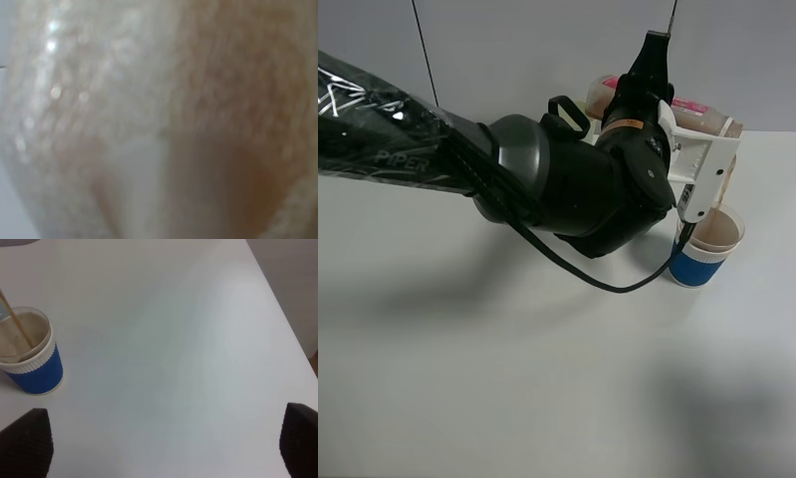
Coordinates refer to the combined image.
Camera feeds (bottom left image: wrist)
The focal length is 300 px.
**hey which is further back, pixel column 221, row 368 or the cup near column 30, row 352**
Pixel column 221, row 368 sits farther back.

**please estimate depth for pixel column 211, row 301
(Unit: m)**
It's 0.513 m away.

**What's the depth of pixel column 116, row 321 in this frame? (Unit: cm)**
About 48.3 cm.

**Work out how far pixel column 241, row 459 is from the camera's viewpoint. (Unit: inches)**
13.8 in, roughly.

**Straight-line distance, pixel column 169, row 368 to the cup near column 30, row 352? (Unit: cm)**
Around 18.7 cm.

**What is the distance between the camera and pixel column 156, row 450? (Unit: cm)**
35.6 cm from the camera.

